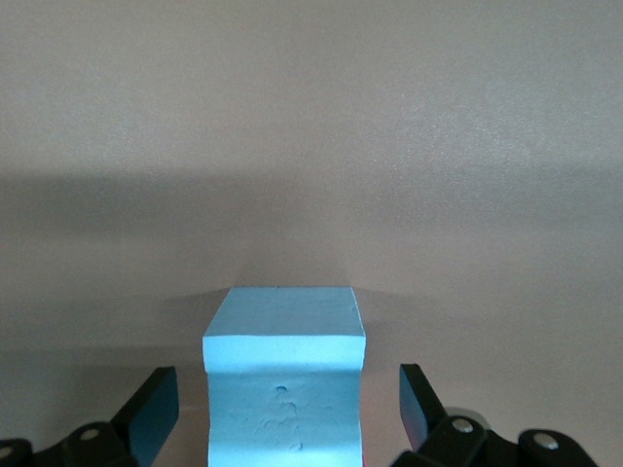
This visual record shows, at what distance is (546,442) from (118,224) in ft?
0.62

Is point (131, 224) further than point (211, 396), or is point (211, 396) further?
point (131, 224)

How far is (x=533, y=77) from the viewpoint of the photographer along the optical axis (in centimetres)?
17.7

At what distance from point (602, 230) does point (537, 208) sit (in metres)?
0.04

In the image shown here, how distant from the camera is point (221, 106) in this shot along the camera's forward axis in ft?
0.58

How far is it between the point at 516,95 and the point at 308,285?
0.14 m

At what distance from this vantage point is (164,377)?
0.450ft

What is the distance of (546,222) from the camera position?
0.19 m

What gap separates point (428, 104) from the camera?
0.18 m

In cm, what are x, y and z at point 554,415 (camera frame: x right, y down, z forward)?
(13.4, 10.1, 20.7)

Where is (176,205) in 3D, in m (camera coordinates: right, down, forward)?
(-0.067, -0.014, 0.185)

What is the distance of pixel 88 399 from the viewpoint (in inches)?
7.91

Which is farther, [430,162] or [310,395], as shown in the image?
[430,162]

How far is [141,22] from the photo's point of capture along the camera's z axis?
0.17m

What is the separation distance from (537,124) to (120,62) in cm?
20.0

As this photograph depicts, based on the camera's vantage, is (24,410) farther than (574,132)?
Yes

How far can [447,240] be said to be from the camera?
0.19 metres
